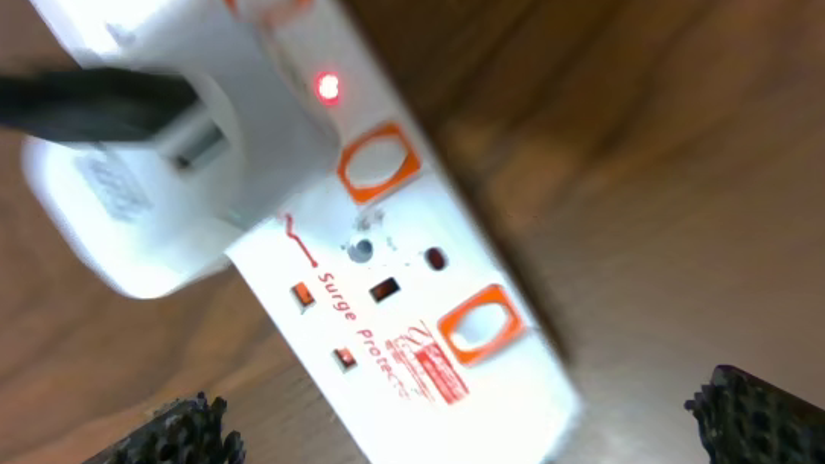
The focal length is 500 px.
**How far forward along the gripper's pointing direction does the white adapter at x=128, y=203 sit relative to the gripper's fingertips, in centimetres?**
3.0 centimetres.

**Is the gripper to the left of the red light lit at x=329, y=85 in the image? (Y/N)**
N.

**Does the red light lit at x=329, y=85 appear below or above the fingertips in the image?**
Above.

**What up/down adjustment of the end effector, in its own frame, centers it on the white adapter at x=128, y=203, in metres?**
0.035 metres up.

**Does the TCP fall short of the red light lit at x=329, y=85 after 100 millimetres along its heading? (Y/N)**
N.

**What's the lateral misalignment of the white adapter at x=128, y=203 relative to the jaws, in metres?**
0.069 metres to the left.

